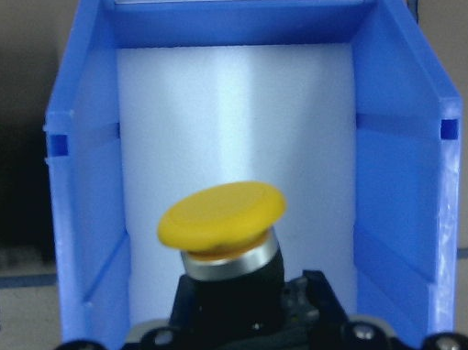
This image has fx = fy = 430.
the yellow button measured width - 44 mm
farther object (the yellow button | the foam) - The foam
